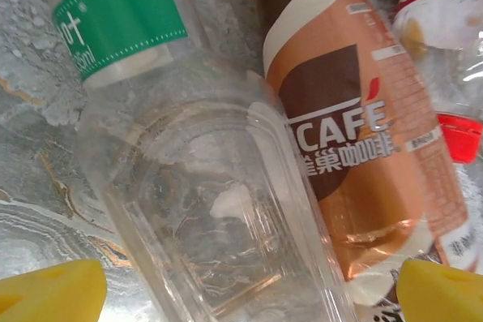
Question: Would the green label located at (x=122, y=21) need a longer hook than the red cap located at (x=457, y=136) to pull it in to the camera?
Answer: no

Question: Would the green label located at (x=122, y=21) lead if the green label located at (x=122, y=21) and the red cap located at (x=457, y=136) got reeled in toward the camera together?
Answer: yes

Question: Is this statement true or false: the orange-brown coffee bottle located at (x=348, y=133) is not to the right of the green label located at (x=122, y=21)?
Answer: false

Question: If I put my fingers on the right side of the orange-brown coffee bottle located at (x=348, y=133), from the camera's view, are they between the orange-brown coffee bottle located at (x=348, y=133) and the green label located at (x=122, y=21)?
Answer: no

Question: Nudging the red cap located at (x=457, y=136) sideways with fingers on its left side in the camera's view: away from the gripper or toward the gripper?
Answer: away from the gripper

